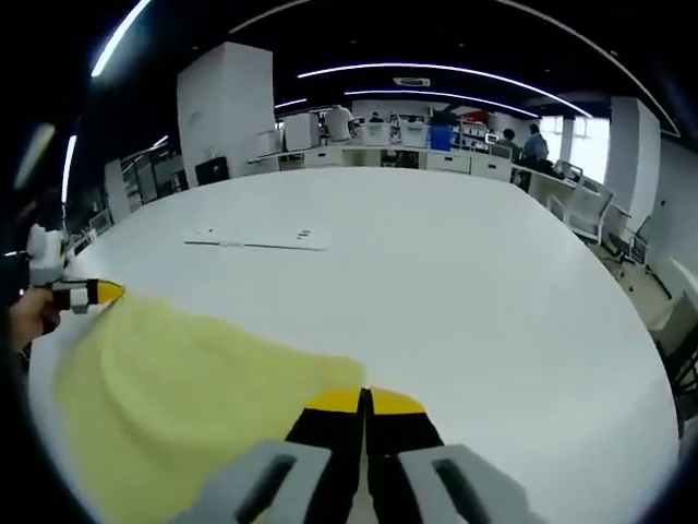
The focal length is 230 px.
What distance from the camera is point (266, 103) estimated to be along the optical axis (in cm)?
227.7

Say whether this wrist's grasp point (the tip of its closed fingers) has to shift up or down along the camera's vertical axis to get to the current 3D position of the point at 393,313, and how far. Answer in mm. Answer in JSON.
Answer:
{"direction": "up", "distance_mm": 29}

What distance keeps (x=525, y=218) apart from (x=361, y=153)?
7.923 feet

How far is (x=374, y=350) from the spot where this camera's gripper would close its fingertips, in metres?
0.023

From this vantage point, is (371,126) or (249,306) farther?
(371,126)

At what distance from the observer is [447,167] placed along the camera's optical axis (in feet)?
5.659

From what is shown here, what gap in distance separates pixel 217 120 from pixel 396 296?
2.927 metres

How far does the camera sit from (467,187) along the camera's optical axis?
20.67 inches

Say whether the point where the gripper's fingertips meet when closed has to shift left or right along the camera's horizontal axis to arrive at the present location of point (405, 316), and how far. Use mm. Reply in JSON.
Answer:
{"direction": "right", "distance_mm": 24}

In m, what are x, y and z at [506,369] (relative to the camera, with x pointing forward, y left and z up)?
(0.125, -0.100, -0.060)

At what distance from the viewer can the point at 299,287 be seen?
0.685 ft

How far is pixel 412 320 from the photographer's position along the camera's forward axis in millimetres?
170

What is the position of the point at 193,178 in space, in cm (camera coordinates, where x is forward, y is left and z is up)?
(219.1, 216.1, 132.9)

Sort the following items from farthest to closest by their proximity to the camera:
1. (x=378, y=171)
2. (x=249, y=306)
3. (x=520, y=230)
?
(x=378, y=171) > (x=520, y=230) > (x=249, y=306)

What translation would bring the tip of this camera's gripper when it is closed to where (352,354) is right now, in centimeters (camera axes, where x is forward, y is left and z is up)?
(2.0, 1.6, 0.6)

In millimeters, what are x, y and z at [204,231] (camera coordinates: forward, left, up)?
(354, 292, 92)

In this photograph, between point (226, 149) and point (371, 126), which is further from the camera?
point (226, 149)

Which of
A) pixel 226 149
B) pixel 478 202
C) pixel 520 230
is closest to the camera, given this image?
pixel 520 230

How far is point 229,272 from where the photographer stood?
0.778 ft

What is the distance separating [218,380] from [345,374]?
0.087 meters

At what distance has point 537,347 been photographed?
0.134m

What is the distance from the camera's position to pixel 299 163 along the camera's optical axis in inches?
119.21

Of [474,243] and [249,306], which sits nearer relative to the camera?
[249,306]

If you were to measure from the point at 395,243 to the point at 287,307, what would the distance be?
0.488ft

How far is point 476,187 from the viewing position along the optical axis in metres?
0.535

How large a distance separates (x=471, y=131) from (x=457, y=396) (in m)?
5.888

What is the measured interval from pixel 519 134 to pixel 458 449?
5.710 m
